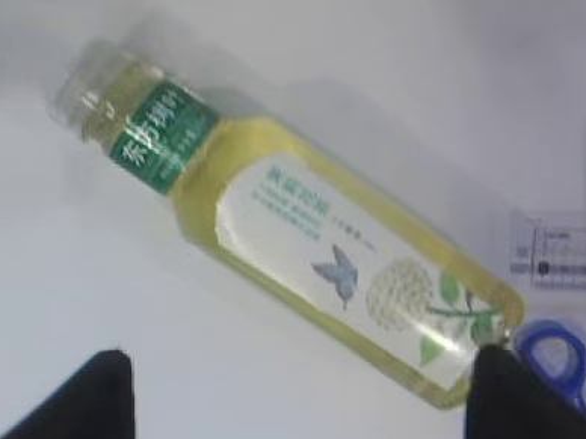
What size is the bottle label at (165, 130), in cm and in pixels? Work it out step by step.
Actual size ≈ 3.9 cm
Endpoints: (134, 175), (191, 95)
Apparent size = √((191 - 134)² + (175 - 95)²) = 98 px
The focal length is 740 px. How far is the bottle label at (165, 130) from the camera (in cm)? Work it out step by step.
Distance = focal length · actual size / apparent size = 740 · 3.9 / 98 = 29.4 cm
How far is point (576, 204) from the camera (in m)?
0.36
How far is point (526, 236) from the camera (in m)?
0.36
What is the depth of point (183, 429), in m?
0.34
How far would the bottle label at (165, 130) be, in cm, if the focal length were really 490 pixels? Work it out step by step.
Distance = focal length · actual size / apparent size = 490 · 3.9 / 98 = 19.5 cm
